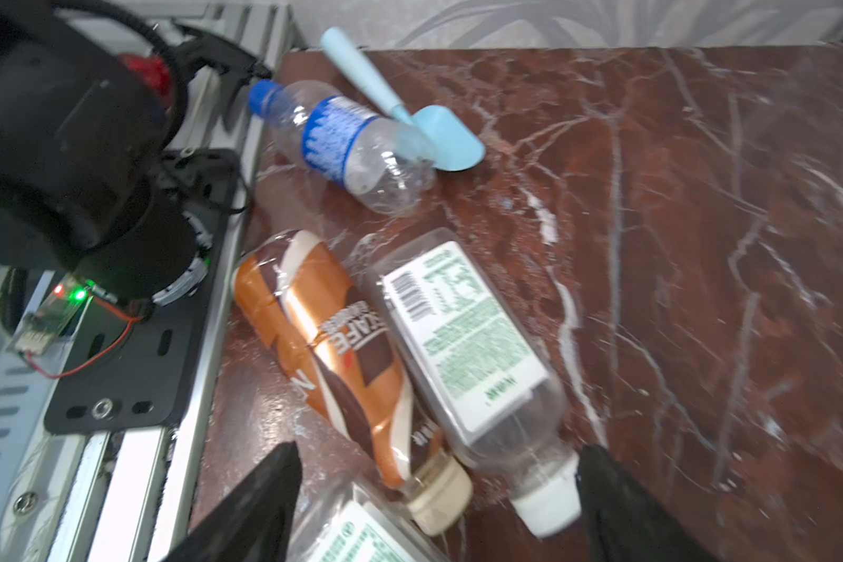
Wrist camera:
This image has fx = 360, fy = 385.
Q1. What's the grasp width for the yellow cap at [438, 505]? Answer in a sentence.
A1. That'd be about 2.1 cm.

Q2. Find the depth of the yellow cap at [438, 505]. Tell me briefly.
A2. Approximately 17.0 cm.

